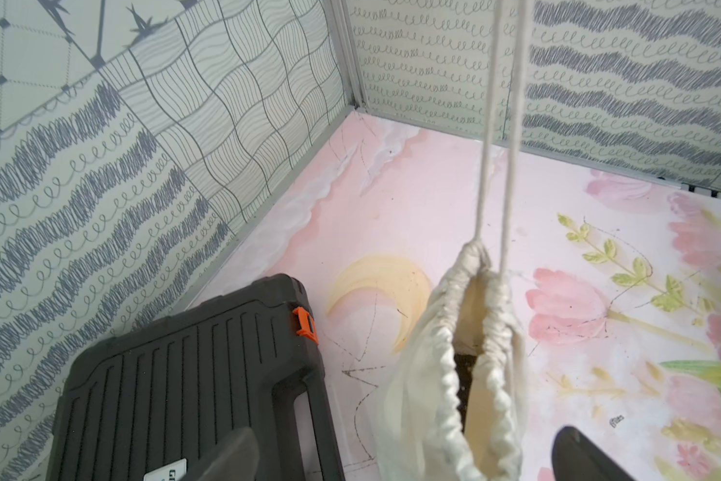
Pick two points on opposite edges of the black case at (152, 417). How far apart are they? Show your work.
Real size ~ 29.4 cm
Edge pixels: (56, 417), (331, 417)
Size in pixels = 331 - 56 = 275 px
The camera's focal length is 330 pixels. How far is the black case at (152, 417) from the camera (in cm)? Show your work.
Depth = focal length * real size / size in pixels = 330 * 29.4 / 275 = 35.3 cm
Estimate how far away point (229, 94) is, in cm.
48.6
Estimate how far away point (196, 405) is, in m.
0.34
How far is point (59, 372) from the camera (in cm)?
40.4
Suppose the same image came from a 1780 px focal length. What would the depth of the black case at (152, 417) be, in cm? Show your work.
Depth = focal length * real size / size in pixels = 1780 * 29.4 / 275 = 190.3 cm
